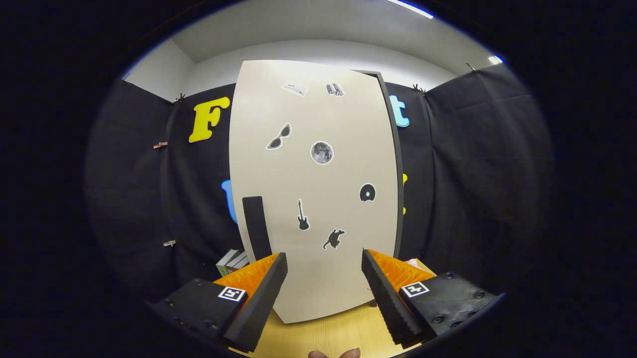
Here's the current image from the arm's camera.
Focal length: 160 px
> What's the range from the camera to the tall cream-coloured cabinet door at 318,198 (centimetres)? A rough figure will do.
31 centimeters
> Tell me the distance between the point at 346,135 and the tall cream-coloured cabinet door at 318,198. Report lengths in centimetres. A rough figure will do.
16 centimeters
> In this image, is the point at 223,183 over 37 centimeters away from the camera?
yes
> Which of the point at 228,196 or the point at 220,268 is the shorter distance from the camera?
the point at 220,268
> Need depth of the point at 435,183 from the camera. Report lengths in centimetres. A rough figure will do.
96 centimeters
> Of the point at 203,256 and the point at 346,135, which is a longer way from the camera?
the point at 203,256
